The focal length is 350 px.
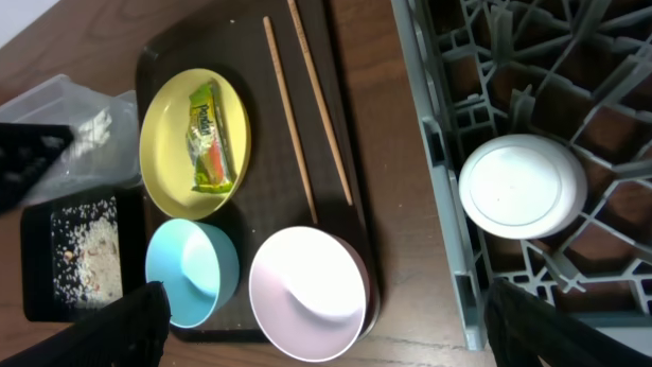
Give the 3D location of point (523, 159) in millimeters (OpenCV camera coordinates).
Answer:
(110, -13, 193)

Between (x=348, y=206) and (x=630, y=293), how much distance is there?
0.219 m

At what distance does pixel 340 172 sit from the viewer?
338 millimetres

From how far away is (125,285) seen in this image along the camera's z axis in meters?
0.440

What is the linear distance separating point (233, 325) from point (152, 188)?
20.4 centimetres

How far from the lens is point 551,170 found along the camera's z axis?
18.8 centimetres

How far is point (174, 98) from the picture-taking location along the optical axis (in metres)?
0.443

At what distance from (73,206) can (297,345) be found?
0.472 metres

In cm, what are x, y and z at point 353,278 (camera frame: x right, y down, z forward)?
(2.6, 8.9, 32.4)

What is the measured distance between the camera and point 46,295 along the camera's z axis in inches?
22.71

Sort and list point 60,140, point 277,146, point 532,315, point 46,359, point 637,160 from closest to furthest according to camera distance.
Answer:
point 46,359 → point 532,315 → point 637,160 → point 60,140 → point 277,146

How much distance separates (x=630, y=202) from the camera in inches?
9.53

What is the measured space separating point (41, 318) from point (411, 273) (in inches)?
25.35

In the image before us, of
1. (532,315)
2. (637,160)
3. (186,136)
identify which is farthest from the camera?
(186,136)

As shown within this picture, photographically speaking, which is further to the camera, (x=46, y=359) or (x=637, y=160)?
(x=637, y=160)

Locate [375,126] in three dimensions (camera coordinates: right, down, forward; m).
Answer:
(0.047, -0.054, 0.329)

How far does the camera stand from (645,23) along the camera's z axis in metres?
0.236

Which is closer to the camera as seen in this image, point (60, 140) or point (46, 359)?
point (46, 359)

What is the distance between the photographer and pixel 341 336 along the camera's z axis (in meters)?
0.309

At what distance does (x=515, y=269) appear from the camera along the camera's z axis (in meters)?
0.265

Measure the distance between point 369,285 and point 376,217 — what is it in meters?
0.062

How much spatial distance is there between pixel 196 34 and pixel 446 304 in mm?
426

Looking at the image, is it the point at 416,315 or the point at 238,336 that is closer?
the point at 416,315
